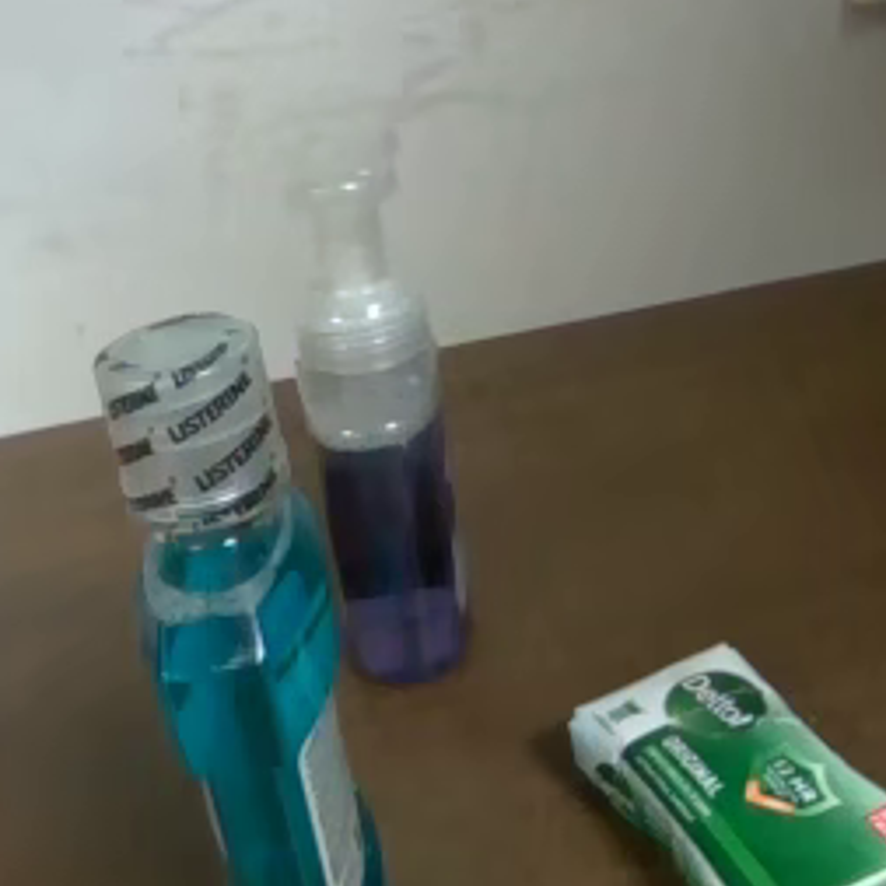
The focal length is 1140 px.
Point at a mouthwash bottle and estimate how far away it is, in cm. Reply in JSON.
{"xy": [243, 632], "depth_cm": 21.2}
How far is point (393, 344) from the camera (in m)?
0.336
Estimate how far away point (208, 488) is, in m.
0.207
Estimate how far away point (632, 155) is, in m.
0.584
